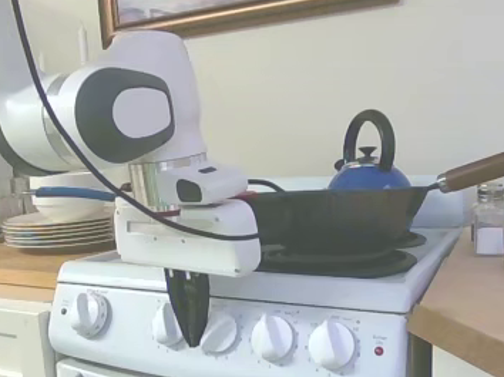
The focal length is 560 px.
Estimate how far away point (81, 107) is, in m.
0.48
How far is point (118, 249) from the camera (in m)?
0.68
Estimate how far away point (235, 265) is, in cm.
56.1
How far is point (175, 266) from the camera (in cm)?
62.5
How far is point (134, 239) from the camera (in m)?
0.66
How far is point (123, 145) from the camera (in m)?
0.50
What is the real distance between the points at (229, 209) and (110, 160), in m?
0.13
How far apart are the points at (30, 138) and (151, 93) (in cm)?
12.1
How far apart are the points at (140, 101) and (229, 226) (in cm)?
14.6
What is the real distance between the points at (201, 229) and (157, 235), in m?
0.07
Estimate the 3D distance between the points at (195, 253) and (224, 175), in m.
0.09
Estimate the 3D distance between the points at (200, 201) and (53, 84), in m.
0.17
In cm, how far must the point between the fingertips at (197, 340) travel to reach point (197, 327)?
2.6
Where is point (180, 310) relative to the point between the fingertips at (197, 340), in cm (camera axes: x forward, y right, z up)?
-1.1, -1.9, 3.7
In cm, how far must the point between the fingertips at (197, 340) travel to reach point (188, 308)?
4.8
